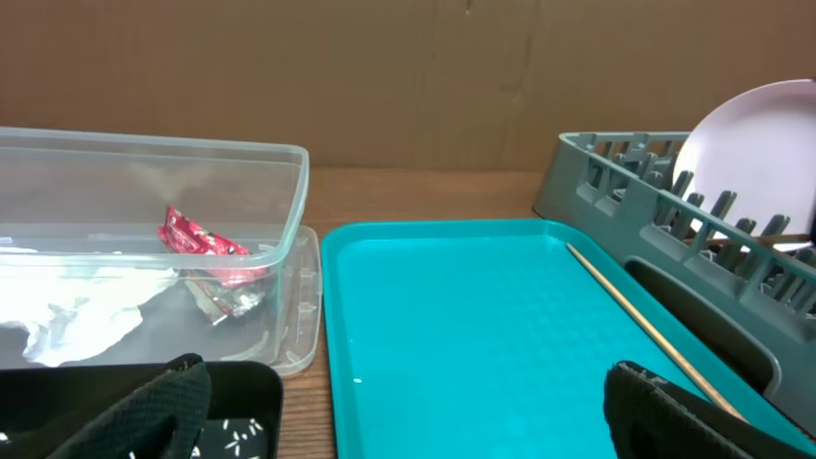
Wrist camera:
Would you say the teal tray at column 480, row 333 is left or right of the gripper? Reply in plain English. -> Pretty sure it's right.
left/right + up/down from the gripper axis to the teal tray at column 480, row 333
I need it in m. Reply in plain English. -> It's 0.058 m right and 0.154 m down in the gripper's frame.
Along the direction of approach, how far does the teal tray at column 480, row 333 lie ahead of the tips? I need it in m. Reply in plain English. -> 0.199 m forward.
